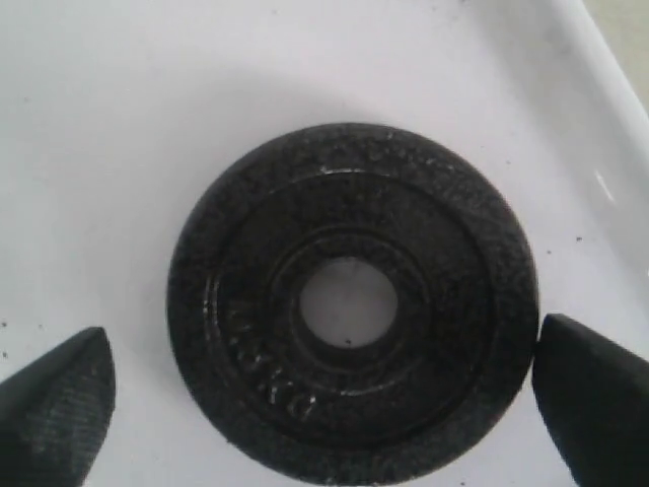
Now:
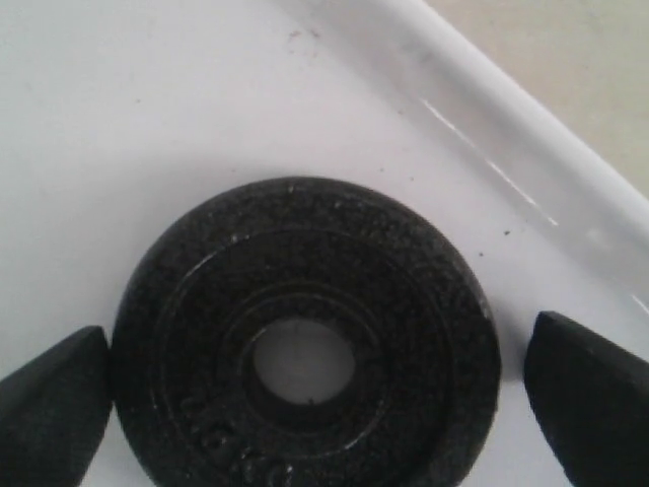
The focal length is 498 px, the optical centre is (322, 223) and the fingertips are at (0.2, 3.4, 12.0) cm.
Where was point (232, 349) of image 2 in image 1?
[292, 274]
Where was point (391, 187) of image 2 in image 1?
[485, 164]
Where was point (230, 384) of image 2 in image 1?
[280, 306]
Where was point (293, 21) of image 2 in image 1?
out of view
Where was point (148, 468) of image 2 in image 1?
[184, 367]
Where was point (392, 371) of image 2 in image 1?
[433, 331]
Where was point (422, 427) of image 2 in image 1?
[448, 389]
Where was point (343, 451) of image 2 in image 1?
[367, 394]
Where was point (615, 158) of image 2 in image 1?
out of view
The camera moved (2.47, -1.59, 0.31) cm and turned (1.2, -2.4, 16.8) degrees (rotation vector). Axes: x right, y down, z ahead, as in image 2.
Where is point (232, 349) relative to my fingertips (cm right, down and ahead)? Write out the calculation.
In image 1: (292, 274)
Lens distortion: small
Corrected for the turn = (292, 274) rotated by (-1.2, 2.4, -16.8) degrees = (330, 288)
Parallax in x = 330 - 232 = 98 px
Pixels from centre = 330 - 322 = 8 px
Depth = (focal length * move right - pixels from centre * move ahead) / parallax = (498 * 2.47 - 8 * 0.31) / 98 = (1230.06 - 2.48) / 98 = 1227.58 / 98 = 12.5 cm
Right of the camera = (x - centre x) * depth / focal length = (232 - 322) * 12.5 / 498 = -2.3 cm
Down from the camera = (y - centre y) * depth / focal length = (349 - 223) * 12.5 / 498 = 3.2 cm
From the fingertips = (right, down, depth) - fingertips = (-2.3, 3.2, 12.5) - (0.2, 3.4, 12.0) = (-2.5, -0.2, 0.5) cm
Between the fingers? maybe
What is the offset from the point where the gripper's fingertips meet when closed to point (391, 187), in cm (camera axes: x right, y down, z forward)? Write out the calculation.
In image 1: (485, 164)
Lens distortion: small
Corrected for the turn = (485, 164) rotated by (-1.2, 2.4, -16.8) degrees = (485, 126)
Parallax in x = 485 - 391 = 94 px
Pixels from centre = 485 - 322 = 163 px
Depth = (focal length * move right - pixels from centre * move ahead) / parallax = (498 * 2.47 - 163 * 0.31) / 94 = (1230.06 - 50.53) / 94 = 1179.53 / 94 = 12.5 cm
Right of the camera = (x - centre x) * depth / focal length = (391 - 322) * 12.5 / 498 = 1.7 cm
Down from the camera = (y - centre y) * depth / focal length = (187 - 223) * 12.5 / 498 = -0.9 cm
From the fingertips = (right, down, depth) - fingertips = (1.7, -0.9, 12.5) - (0.2, 3.4, 12.0) = (1.5, -4.3, 0.5) cm
Between the fingers? no
